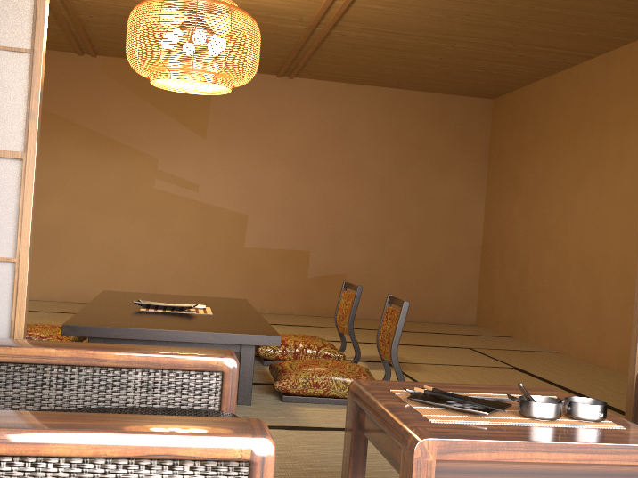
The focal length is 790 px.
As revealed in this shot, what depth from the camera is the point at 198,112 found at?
816 cm

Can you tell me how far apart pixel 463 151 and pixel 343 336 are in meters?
3.81

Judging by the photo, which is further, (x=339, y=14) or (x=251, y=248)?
(x=251, y=248)

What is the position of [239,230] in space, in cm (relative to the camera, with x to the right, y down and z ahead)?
(-83, -8, 825)

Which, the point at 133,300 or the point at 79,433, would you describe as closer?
the point at 79,433

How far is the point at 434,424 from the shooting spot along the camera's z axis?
1.46 metres

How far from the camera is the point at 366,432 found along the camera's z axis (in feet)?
5.68

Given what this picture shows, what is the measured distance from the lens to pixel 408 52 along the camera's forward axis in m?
6.87

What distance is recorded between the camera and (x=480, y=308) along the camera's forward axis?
339 inches

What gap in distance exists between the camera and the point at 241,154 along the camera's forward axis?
8.24m

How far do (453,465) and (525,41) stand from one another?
5420mm

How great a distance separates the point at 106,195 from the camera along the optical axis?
315 inches

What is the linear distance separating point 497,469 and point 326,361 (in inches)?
114

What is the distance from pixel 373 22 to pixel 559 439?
5.04 m

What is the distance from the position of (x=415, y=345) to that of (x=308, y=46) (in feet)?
9.03

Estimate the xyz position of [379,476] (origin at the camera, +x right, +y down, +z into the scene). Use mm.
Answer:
(214, 845, 2793)

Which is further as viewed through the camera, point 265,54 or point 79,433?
point 265,54

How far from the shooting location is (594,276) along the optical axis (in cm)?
631

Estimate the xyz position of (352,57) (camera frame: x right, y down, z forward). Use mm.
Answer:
(305, -1656, 7228)

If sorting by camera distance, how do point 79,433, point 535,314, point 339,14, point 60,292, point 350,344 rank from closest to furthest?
point 79,433 → point 339,14 → point 350,344 → point 535,314 → point 60,292

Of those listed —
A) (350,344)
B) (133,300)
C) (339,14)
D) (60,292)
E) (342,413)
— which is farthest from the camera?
(60,292)

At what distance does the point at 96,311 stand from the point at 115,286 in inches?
157

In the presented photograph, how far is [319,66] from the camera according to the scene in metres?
7.71
